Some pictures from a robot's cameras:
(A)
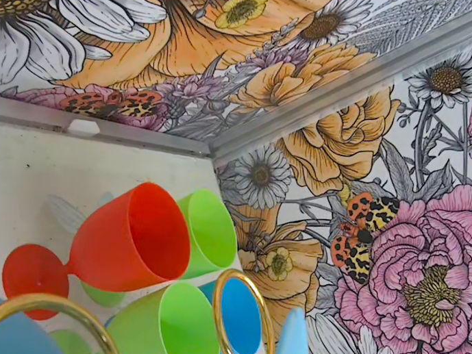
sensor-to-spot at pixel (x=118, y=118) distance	71.0 cm.
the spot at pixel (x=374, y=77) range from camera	81.1 cm.
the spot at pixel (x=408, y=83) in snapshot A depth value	80.3 cm.
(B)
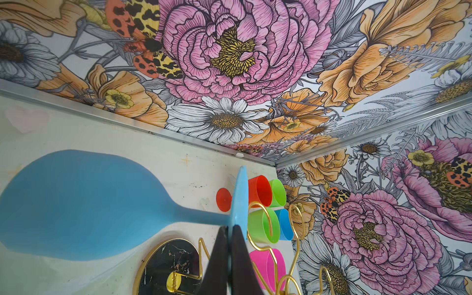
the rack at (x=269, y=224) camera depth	46.8 cm.
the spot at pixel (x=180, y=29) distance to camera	27.5 cm.
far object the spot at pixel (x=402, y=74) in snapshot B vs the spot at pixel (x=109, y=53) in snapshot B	The spot at pixel (x=402, y=74) in snapshot B.
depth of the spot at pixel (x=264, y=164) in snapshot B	88.1 cm.
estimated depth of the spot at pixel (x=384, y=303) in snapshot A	79.7 cm.
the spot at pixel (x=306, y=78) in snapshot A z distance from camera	78.9 cm.
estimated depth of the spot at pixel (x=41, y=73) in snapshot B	31.3 cm.
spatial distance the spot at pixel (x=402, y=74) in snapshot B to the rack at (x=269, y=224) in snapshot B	52.1 cm.
